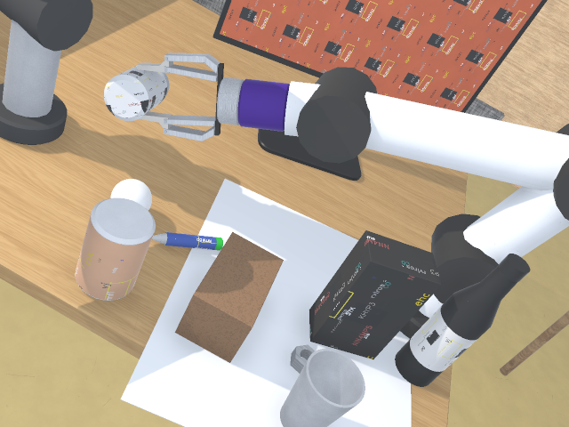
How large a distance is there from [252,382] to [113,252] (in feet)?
0.752

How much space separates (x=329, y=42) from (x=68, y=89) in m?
0.462

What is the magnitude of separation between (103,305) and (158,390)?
0.127m

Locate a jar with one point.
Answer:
(135, 92)

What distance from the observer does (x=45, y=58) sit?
75.8cm

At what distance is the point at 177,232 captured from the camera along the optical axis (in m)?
0.817

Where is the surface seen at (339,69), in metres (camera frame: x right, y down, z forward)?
(0.075, -0.198, 0.787)

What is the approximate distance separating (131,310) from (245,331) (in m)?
0.149

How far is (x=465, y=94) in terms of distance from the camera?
42.92 inches

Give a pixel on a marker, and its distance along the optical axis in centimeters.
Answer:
[189, 241], 79.1 centimeters

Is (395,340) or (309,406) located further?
(395,340)

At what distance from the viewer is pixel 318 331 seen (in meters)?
0.756

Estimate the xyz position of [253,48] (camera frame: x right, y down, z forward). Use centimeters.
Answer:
(-5.5, -29.6, 101.6)

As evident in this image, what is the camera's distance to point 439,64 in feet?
3.437

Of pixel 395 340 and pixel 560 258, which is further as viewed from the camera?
pixel 560 258

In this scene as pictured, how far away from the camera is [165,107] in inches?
40.90

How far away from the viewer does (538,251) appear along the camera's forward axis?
2.544m

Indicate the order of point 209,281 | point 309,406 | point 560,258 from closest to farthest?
point 309,406 < point 209,281 < point 560,258

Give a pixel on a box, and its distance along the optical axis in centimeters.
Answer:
(229, 297), 66.3 centimeters

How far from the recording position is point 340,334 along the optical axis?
76.0 cm
